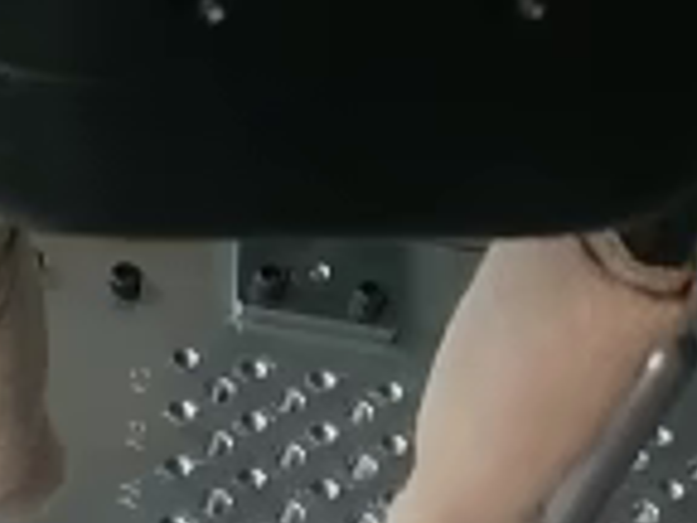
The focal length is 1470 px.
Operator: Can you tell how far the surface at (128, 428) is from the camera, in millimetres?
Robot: 391 millimetres
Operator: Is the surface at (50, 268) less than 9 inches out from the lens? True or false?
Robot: false
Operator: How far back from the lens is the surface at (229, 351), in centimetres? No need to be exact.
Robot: 42 centimetres
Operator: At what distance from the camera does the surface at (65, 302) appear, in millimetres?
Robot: 419 millimetres
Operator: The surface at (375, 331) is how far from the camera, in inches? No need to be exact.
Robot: 17 inches
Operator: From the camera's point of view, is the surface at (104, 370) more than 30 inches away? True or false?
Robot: false
